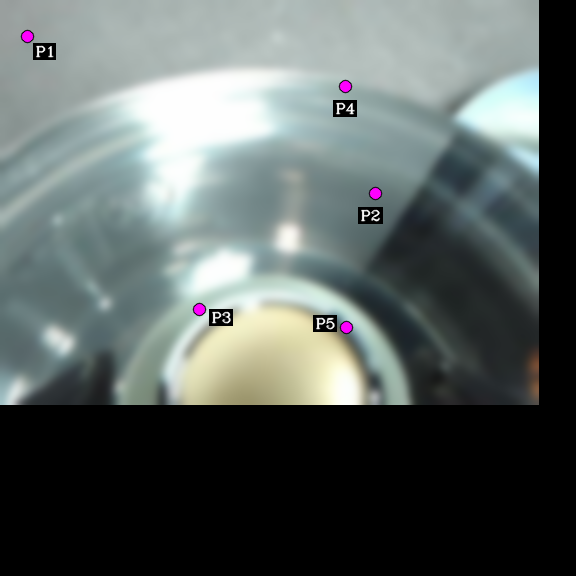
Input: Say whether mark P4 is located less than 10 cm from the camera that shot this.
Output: No
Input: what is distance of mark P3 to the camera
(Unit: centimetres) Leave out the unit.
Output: 14.0
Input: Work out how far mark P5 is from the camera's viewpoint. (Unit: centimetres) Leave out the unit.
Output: 13.3
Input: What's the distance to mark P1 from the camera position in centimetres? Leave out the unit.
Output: 41.3
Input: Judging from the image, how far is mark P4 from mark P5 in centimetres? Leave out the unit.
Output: 11.9
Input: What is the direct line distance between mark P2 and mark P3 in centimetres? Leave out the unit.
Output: 11.3
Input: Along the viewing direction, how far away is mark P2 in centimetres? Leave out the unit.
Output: 23.4
